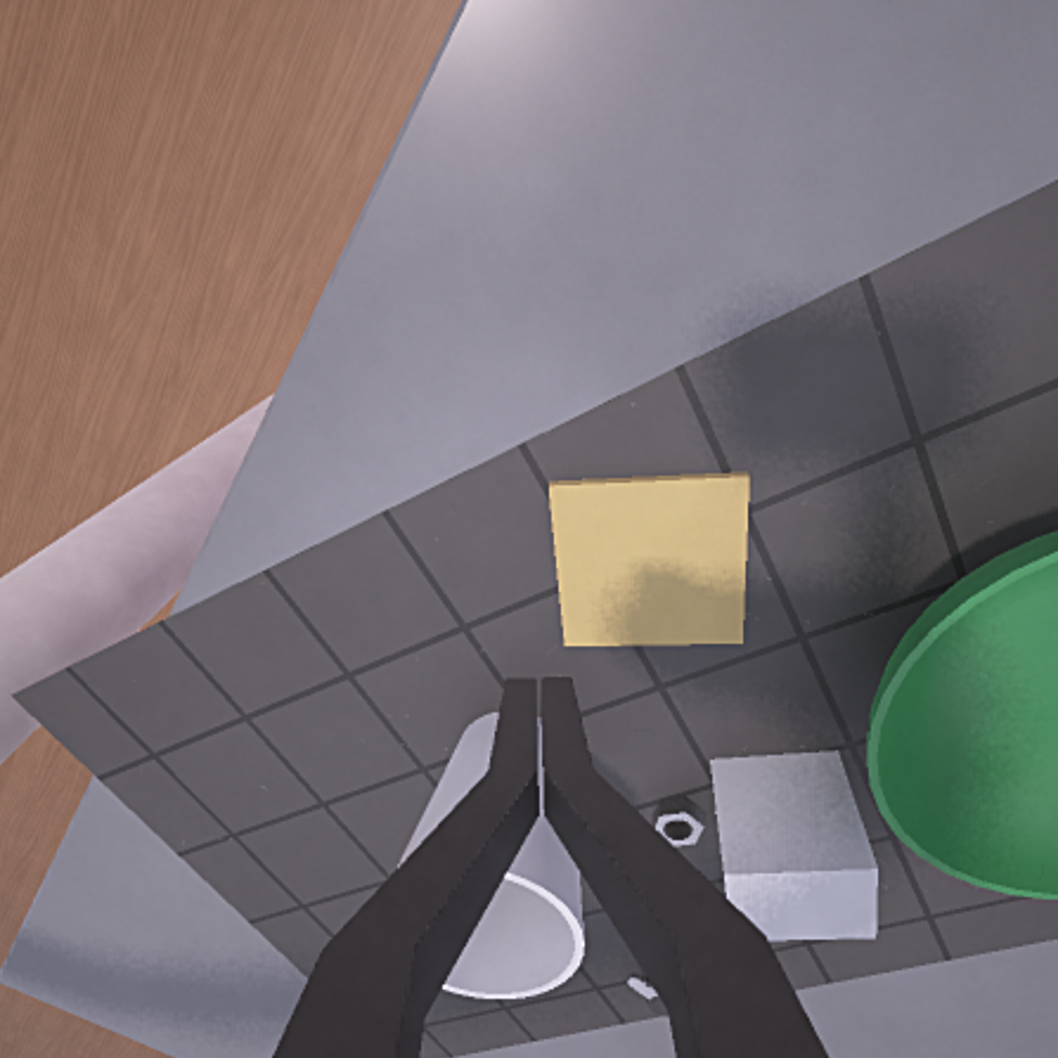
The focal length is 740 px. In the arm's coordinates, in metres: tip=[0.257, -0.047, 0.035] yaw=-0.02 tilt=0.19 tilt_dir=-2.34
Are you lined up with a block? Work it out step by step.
Block: pixel (796, 846)
Going straight down, the gripper lands at: (578, 473)
Error right in the picture ~ 0.081 m
Error up in the picture ~ -0.122 m
Picture right, in the arm's axes = (cos(yaw), sin(yaw)) = (cos(-0.02), sin(-0.02)) = (1.000, -0.020)
Picture up, in the arm's axes = (-sin(yaw), cos(yaw)) = (0.020, 1.000)
Move = error right * picture right + error up * picture up = 0.081 * (1.000, -0.020) + (-0.122) * (0.020, 1.000) = (0.079, -0.124) m
Target = tip + move = (0.257, -0.047) + (0.079, -0.124) = (0.336, -0.171) m
Distance to move = sqrt(0.079**2 + (-0.124)**2) = 0.147 m
Lined up (within 0.02 m)? 0.147 >= 0.02, so no
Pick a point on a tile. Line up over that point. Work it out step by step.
Tile: pixel (652, 559)
Going straight down, the gripper lands at: (578, 473)
Error right in the picture ~ 0.027 m
Error up in the picture ~ -0.030 m
Picture right, in the arm's axes = (cos(yaw), sin(yaw)) = (cos(-0.02), sin(-0.02)) = (1.000, -0.020)
Picture up, in the arm's axes = (-sin(yaw), cos(yaw)) = (0.020, 1.000)
Move = error right * picture right + error up * picture up = 0.027 * (1.000, -0.020) + (-0.030) * (0.020, 1.000) = (0.026, -0.031) m
Target = tip + move = (0.257, -0.047) + (0.026, -0.031) = (0.283, -0.078) m
Distance to move = sqrt(0.026**2 + (-0.031)**2) = 0.040 m
Lined up before moving (within 0.02 m)? 0.040 >= 0.02, so no
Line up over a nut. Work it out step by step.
Nut: pixel (682, 827)
Going straight down, the gripper lands at: (578, 473)
Error right in the picture ~ 0.046 m
Error up in the picture ~ -0.164 m
Picture right, in the arm's axes = (cos(yaw), sin(yaw)) = (cos(-0.02), sin(-0.02)) = (1.000, -0.020)
Picture up, in the arm's axes = (-sin(yaw), cos(yaw)) = (0.020, 1.000)
Move = error right * picture right + error up * picture up = 0.046 * (1.000, -0.020) + (-0.164) * (0.020, 1.000) = (0.043, -0.165) m
Target = tip + move = (0.257, -0.047) + (0.043, -0.165) = (0.300, -0.212) m
Distance to move = sqrt(0.043**2 + (-0.165)**2) = 0.171 m
Lined up before moving (within 0.02 m)? 0.171 >= 0.02, so no
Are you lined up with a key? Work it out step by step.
Key: pixel (649, 995)
Going straight down, the gripper lands at: (578, 473)
Error right in the picture ~ 0.039 m
Error up in the picture ~ -0.292 m
Picture right, in the arm's axes = (cos(yaw), sin(yaw)) = (cos(-0.02), sin(-0.02)) = (1.000, -0.020)
Picture up, in the arm's axes = (-sin(yaw), cos(yaw)) = (0.020, 1.000)
Move = error right * picture right + error up * picture up = 0.039 * (1.000, -0.020) + (-0.292) * (0.020, 1.000) = (0.033, -0.293) m
Target = tip + move = (0.257, -0.047) + (0.033, -0.293) = (0.290, -0.340) m
Distance to move = sqrt(0.033**2 + (-0.293)**2) = 0.295 m
Lined up (within 0.02 m)? 0.295 >= 0.02, so no
